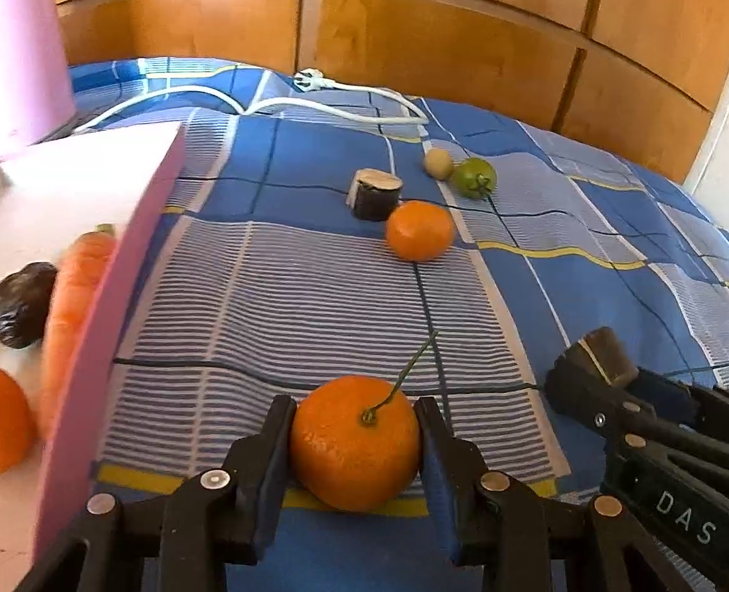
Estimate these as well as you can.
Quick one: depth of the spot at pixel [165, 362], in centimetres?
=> Roughly 13.4 centimetres.
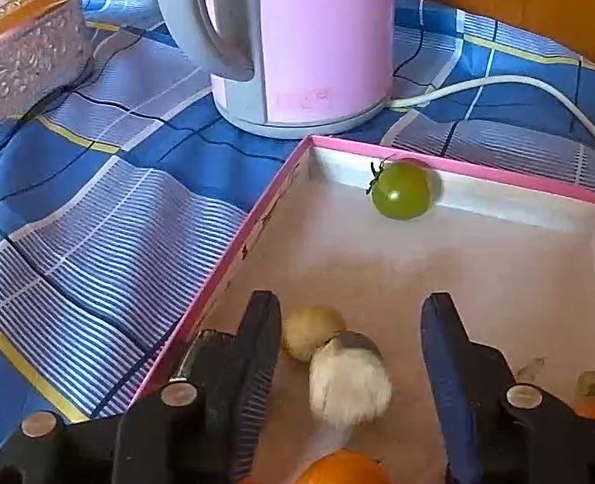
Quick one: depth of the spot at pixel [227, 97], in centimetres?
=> Roughly 32.3 centimetres.
